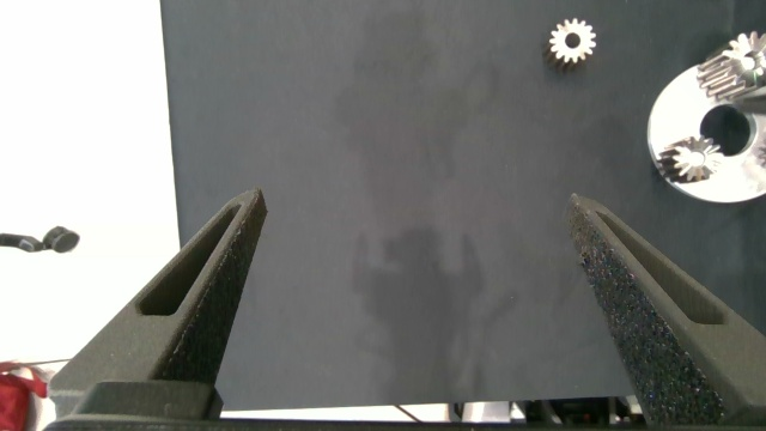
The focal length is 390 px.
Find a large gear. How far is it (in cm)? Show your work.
Pixel: (733, 73)
Endpoints: (731, 41), (731, 98)
Size in the image = 98 − 41 = 57 px
True size ≈ 5.1 cm
Depth = focal length × true size / size in the image = 390 × 5.1 / 57 = 34.9 cm
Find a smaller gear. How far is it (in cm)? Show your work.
Pixel: (570, 43)
Endpoints: (560, 24), (579, 63)
Size in the image = √((579 − 560)² + (63 − 24)²) = 43 px
True size ≈ 4.2 cm
Depth = focal length × true size / size in the image = 390 × 4.2 / 43 = 38.1 cm
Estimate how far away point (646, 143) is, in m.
0.389
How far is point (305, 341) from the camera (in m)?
0.421
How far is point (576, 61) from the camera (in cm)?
37.2
